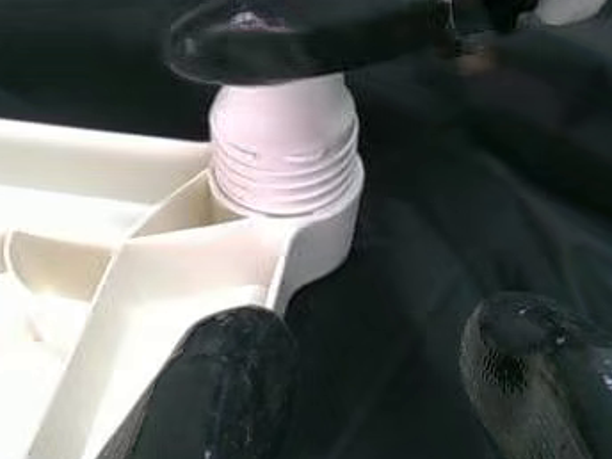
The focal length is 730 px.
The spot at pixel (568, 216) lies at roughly 29.1 cm from the camera.
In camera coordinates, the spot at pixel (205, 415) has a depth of 6.7 cm.
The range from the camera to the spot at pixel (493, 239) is 28.3 cm.
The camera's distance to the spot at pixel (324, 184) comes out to 23.9 cm.
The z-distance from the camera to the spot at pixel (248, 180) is 23.7 cm.
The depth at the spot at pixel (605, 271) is 27.9 cm.
